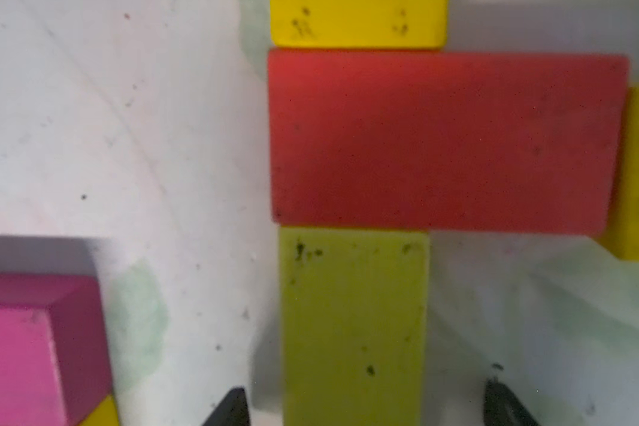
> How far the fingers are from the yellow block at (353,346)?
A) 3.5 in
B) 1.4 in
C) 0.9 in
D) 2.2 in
C) 0.9 in
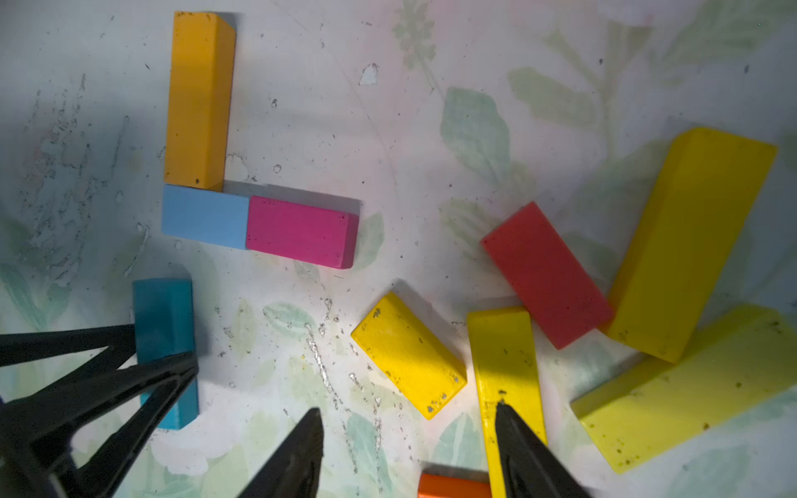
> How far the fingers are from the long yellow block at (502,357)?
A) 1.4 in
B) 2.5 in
B) 2.5 in
